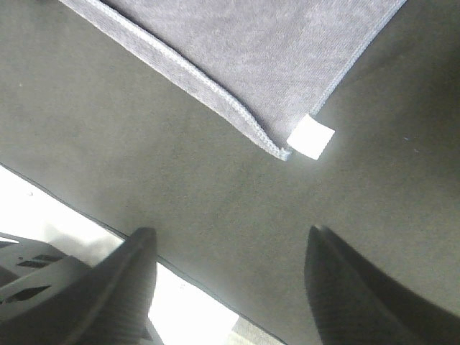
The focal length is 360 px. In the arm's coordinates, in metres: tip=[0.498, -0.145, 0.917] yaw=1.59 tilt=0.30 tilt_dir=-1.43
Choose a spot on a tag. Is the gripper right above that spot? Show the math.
Tag: at (310, 137)
Spot straight below the gripper: (290, 119)
Offset right in the image ≈ 0.017 m
Offset up in the image ≈ -0.012 m
Image right, in the arm's axes = (cos(yaw), sin(yaw)) = (cos(1.59), sin(1.59)) = (-0.019, 1.000)
Image up, in the arm's axes = (-sin(yaw), cos(yaw)) = (-1.000, -0.019)
Move = offset right × image right + offset up × image up = 0.017 × (-0.019, 1.000) + (-0.012) × (-1.000, -0.019) = (0.012, 0.017) m
Target = tip + move = (0.498, -0.145) + (0.012, 0.017) = (0.510, -0.128) m
Distance to move = √(0.012² + 0.017²) = 0.021 m
Lined up (within 0.02 m)? 0.021 ≥ 0.02, so no
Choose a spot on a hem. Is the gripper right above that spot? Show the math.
Hem: at (224, 99)
Spot straight below the gripper: (290, 119)
Offset right in the image ≈ -0.050 m
Offset up in the image ≈ 0.011 m
Image right, in the arm's axes = (cos(yaw), sin(yaw)) = (cos(1.59), sin(1.59)) = (-0.019, 1.000)
Image up, in the arm's axes = (-sin(yaw), cos(yaw)) = (-1.000, -0.019)
Move = offset right × image right + offset up × image up = -0.050 × (-0.019, 1.000) + 0.011 × (-1.000, -0.019) = (-0.010, -0.050) m
Target = tip + move = (0.498, -0.145) + (-0.010, -0.050) = (0.488, -0.195) m
Distance to move = √((-0.010)² + (-0.050)²) = 0.051 m
Lined up (within 0.02 m)? 0.051 ≥ 0.02, so no
